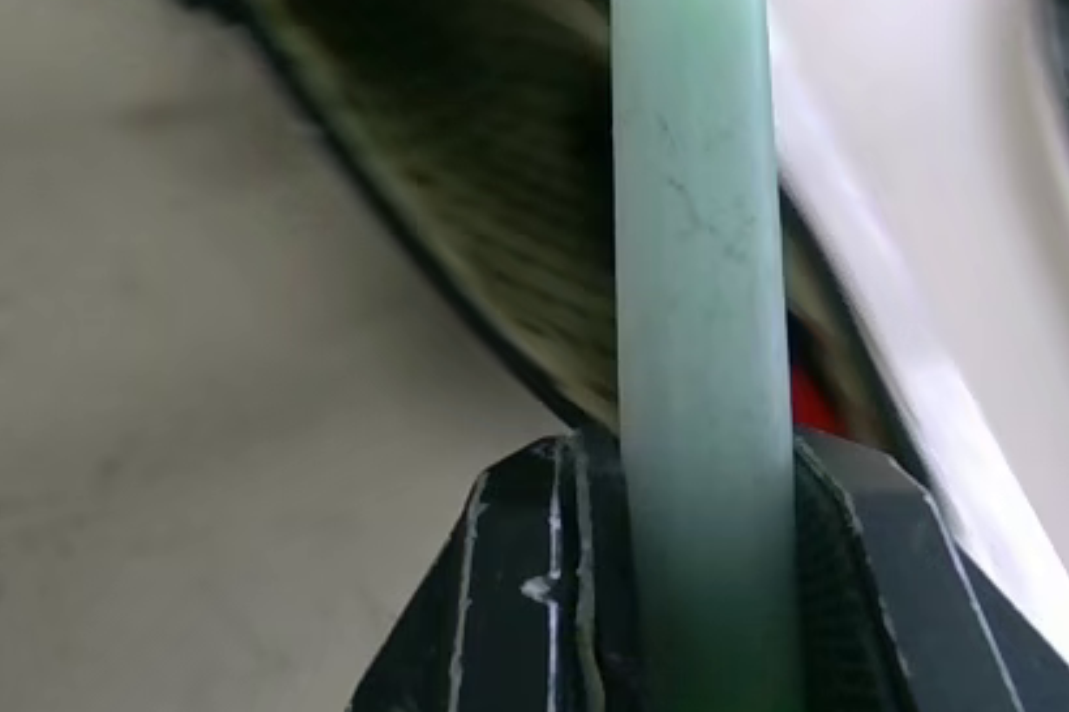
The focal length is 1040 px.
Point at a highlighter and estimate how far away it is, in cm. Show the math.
Pixel: (694, 363)
Opposite edges: (621, 461), (793, 448)
Apparent size = √((793 - 621)² + (461 - 448)²) = 172 px
Real size ≈ 1.4 cm
Distance from the camera = focal length · real size / apparent size = 1040 · 1.4 / 172 = 8.5 cm
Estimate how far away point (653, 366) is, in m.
0.084
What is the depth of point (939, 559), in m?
0.069
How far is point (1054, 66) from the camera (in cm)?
32.2
